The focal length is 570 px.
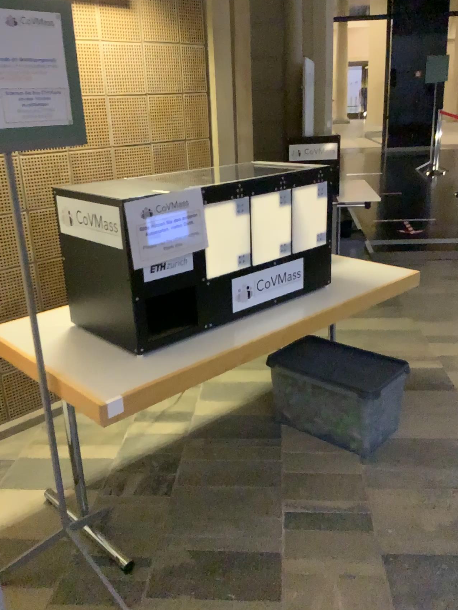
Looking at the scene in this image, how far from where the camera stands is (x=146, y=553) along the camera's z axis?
6.76ft

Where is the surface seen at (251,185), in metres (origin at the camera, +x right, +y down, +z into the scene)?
(0.08, -0.43, 2.04)

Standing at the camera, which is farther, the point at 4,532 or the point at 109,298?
the point at 4,532

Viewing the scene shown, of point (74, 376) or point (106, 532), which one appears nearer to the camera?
point (74, 376)

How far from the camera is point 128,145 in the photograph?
299 cm

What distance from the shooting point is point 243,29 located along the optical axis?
11.3 ft

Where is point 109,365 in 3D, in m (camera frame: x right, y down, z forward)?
(-0.38, 0.19, 1.83)

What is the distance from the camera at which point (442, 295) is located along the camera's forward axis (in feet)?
14.7

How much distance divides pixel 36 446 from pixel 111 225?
1.40 meters

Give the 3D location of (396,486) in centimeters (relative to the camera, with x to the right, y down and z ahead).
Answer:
(68, 74, 235)

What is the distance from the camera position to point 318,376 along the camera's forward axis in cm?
258

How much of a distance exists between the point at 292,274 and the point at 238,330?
401 millimetres

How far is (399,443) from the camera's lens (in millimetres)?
2639

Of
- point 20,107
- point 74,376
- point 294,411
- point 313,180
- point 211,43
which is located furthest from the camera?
point 211,43

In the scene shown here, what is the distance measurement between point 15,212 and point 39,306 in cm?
74

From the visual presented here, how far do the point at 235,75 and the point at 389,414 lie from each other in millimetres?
2148

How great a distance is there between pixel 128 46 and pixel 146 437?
1.95 m

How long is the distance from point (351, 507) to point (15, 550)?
1.24m

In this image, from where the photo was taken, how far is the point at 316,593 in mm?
1871

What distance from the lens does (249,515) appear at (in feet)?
7.32

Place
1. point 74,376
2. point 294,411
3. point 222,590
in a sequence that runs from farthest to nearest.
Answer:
point 294,411 → point 222,590 → point 74,376

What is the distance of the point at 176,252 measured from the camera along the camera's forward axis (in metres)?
1.87

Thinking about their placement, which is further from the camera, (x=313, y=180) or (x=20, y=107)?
(x=313, y=180)
